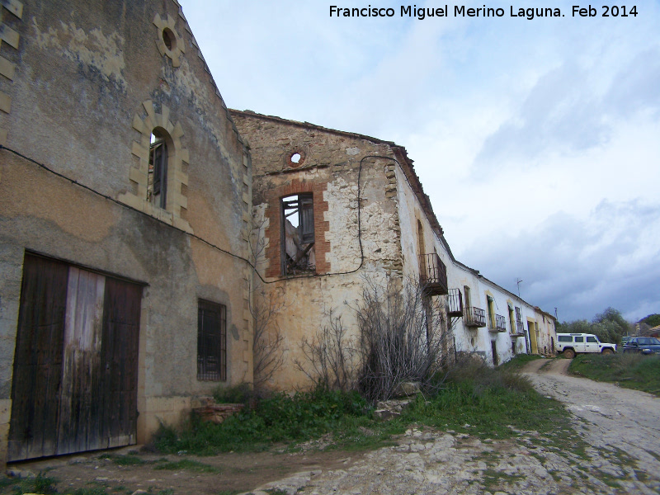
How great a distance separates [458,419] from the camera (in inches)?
310

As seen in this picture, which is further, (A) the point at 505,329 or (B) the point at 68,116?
(A) the point at 505,329

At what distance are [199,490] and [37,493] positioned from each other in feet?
4.32

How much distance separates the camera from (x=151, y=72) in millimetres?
7727

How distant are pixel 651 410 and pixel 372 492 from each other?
27.8ft

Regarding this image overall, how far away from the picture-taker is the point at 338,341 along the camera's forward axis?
10320mm

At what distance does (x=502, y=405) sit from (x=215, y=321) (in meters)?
5.36

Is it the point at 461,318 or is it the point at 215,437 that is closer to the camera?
the point at 215,437

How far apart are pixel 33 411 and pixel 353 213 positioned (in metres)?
7.44

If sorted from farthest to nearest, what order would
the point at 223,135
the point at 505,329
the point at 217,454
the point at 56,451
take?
1. the point at 505,329
2. the point at 223,135
3. the point at 217,454
4. the point at 56,451

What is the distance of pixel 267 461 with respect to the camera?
6051mm

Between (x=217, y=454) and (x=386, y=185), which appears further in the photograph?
(x=386, y=185)

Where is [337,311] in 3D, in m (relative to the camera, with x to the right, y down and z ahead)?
(0.17, 1.38, 10.60)

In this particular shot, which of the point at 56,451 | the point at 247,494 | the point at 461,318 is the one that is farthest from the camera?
the point at 461,318

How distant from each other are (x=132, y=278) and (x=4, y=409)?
2304mm

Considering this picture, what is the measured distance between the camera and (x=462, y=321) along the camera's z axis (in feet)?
66.7

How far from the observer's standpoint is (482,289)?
25469 mm

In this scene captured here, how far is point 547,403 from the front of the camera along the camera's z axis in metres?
10.3

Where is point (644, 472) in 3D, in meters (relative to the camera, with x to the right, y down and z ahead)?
(3.40, 2.43, 5.30)

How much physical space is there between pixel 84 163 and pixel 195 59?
389cm

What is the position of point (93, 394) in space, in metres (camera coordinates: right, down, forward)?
(-2.88, 1.79, 5.98)

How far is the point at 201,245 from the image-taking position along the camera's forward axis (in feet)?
27.5

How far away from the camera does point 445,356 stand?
35.4 ft
